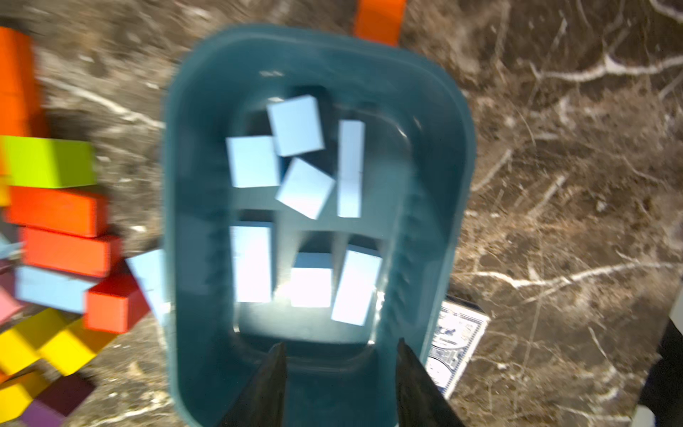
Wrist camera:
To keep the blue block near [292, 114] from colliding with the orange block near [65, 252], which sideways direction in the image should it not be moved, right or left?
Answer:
left
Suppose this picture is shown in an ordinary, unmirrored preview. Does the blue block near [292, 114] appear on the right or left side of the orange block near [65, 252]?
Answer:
right
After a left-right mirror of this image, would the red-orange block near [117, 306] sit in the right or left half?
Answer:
right
